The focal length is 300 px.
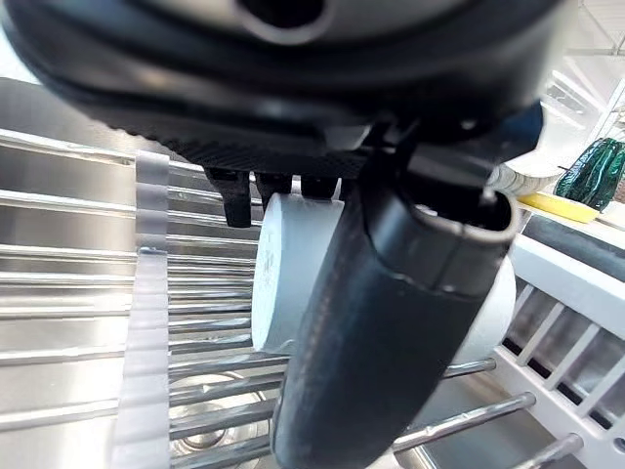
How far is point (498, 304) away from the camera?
0.418 ft

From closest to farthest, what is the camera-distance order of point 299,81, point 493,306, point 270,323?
1. point 299,81
2. point 270,323
3. point 493,306

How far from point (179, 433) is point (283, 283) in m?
0.058

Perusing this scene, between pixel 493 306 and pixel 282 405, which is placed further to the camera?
pixel 493 306

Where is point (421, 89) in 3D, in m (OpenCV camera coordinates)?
(0.015, -0.025, 0.047)

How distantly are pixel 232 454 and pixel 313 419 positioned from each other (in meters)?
0.040

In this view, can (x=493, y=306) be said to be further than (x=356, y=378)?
Yes

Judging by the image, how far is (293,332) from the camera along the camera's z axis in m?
0.101

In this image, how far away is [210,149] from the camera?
0.074 m

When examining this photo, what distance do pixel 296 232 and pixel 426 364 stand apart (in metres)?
0.058

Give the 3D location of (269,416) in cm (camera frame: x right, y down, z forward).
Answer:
(-1.9, 5.8, 10.1)

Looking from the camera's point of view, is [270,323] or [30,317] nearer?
[270,323]

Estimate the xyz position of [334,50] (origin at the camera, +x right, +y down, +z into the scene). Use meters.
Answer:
(0.001, -0.028, 0.043)

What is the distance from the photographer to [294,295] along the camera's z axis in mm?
98

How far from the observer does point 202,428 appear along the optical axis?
9.8 centimetres

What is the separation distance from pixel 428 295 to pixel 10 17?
3.01 inches

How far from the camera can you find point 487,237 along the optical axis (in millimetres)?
52

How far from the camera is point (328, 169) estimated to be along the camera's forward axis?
0.269ft

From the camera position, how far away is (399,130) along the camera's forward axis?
0.178 ft

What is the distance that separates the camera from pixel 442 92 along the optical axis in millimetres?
48

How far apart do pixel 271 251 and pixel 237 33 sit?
7.6 cm

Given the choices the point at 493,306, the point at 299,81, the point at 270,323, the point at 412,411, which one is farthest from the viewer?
the point at 493,306
